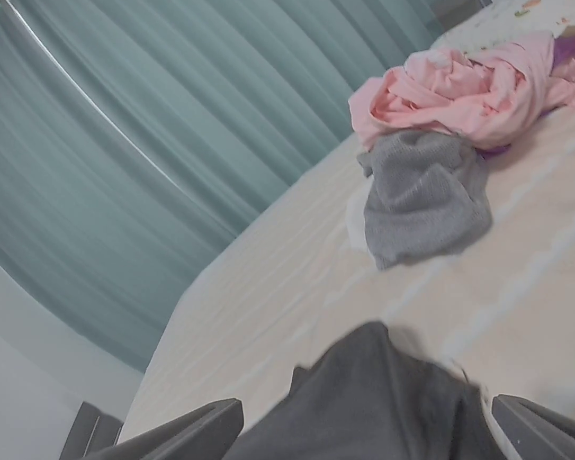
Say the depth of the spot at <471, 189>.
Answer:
23.2 cm
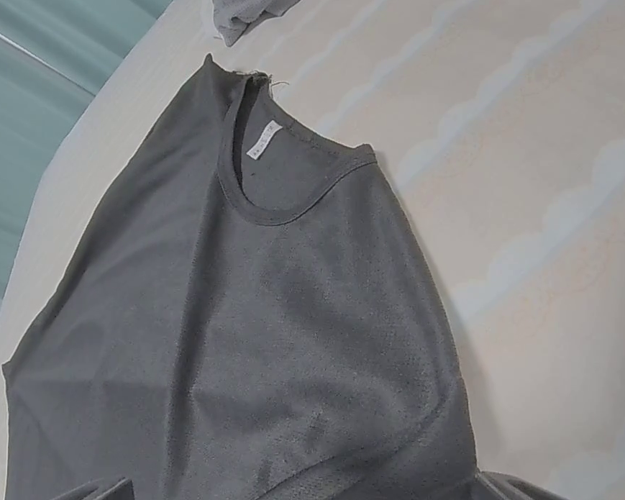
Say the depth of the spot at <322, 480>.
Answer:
13.0 cm
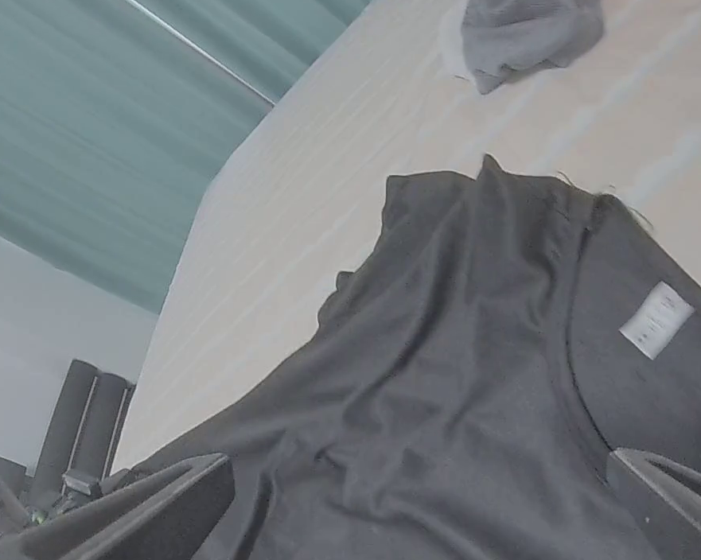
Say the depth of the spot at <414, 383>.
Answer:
26.0 cm
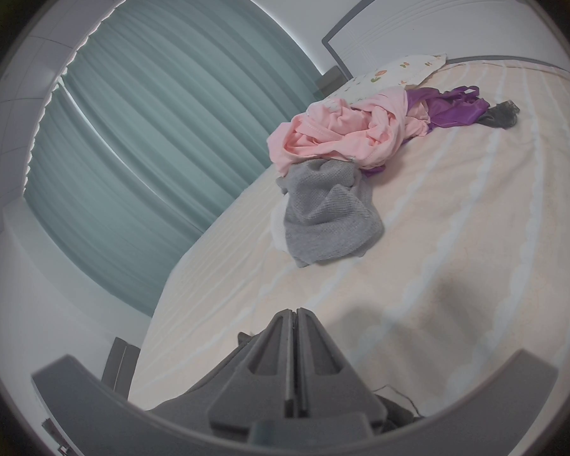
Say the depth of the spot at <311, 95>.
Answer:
116.2 cm
